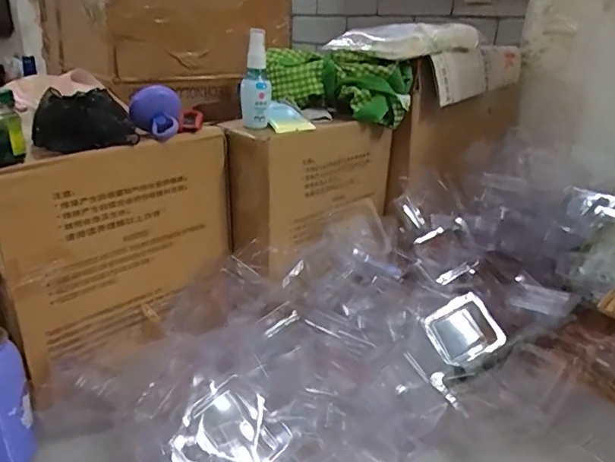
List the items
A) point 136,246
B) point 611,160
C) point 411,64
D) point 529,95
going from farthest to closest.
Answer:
point 529,95
point 611,160
point 411,64
point 136,246

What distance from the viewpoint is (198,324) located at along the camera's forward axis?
68.3cm

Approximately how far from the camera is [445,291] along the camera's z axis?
27.22 inches

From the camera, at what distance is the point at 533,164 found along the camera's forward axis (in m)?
1.004

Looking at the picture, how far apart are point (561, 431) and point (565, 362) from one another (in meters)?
0.109

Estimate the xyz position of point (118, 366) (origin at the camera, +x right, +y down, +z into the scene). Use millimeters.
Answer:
(-209, 149, 561)

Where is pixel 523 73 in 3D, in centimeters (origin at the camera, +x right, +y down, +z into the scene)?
(42.2, -30.8, 99.7)

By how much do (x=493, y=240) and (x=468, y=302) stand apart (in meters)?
0.233

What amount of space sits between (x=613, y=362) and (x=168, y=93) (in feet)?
2.137

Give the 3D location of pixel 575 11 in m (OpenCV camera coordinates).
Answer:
(0.484, -0.396, 0.919)

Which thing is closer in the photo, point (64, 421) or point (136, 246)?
point (64, 421)

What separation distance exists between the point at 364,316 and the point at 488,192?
0.295m

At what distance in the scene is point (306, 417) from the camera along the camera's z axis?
53.1 centimetres

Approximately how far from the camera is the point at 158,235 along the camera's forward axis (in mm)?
618

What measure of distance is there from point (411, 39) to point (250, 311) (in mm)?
434

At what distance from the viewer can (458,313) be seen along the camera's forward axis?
0.654 metres

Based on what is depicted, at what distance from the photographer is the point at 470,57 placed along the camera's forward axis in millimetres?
834

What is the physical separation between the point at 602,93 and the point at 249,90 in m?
0.657

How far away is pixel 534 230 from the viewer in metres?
0.813

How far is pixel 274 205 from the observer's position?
2.181 ft

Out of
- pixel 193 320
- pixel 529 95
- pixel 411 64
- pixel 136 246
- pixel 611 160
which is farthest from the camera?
pixel 529 95

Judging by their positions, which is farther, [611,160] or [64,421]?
[611,160]

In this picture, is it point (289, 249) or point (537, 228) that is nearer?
point (289, 249)
